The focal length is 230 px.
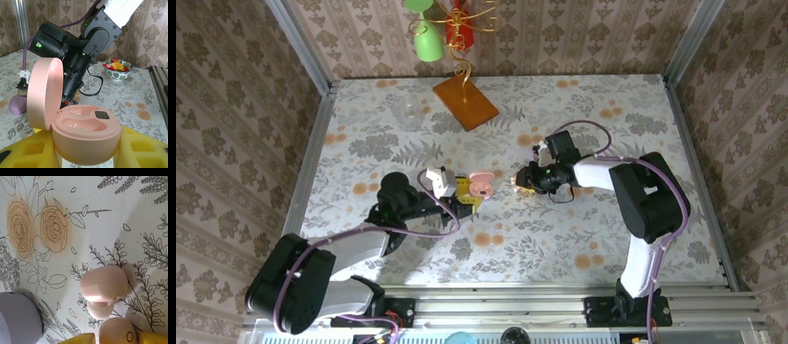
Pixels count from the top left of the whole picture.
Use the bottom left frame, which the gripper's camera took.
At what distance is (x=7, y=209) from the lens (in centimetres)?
16.9

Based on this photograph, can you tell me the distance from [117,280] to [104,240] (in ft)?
0.07

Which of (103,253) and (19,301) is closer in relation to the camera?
(103,253)

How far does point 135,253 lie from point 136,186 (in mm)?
25

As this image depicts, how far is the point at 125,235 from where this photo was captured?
0.09 m

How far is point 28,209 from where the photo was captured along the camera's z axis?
146 mm

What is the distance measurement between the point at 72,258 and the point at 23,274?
0.207 feet

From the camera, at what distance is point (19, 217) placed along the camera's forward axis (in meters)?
0.16

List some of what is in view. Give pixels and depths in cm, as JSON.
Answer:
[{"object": "lilac pebble", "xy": [9, 325], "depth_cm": 14.5}]

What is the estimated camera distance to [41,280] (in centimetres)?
15.1

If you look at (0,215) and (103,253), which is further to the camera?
(0,215)

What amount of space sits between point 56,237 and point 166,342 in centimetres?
7.9

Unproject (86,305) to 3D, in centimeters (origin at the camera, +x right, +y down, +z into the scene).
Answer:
(0.1, 2.4, 11.9)

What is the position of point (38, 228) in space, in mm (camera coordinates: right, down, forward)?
(-27, -19, 140)

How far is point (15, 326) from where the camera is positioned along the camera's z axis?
0.480 ft

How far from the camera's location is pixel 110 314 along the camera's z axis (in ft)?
0.33

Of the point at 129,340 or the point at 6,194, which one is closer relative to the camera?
the point at 129,340

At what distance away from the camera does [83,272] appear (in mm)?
115
